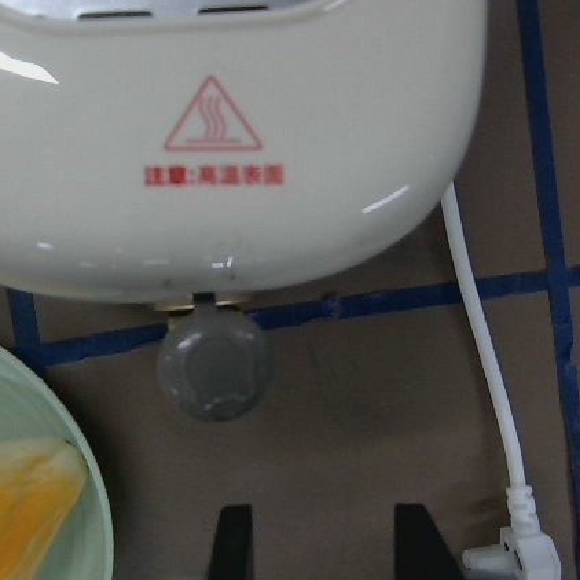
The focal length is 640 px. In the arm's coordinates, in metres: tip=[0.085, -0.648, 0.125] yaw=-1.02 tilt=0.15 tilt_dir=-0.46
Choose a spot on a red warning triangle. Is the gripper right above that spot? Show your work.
Red warning triangle: pixel (213, 124)
Where the gripper would land: (269, 443)
Offset right in the image ~ -0.027 m
Offset up in the image ~ 0.095 m
Image right, in the arm's axes = (cos(yaw), sin(yaw)) = (cos(-1.02), sin(-1.02)) = (0.523, -0.852)
Image up, in the arm's axes = (-sin(yaw), cos(yaw)) = (0.852, 0.523)
Move = offset right * image right + offset up * image up = -0.027 * (0.523, -0.852) + 0.095 * (0.852, 0.523) = (0.067, 0.073) m
Goal = tip + move = (0.085, -0.648) + (0.067, 0.073) = (0.152, -0.575) m
Distance to move = sqrt(0.067**2 + 0.073**2) = 0.099 m
Lined up (within 0.02 m)? 0.099 >= 0.02, so no
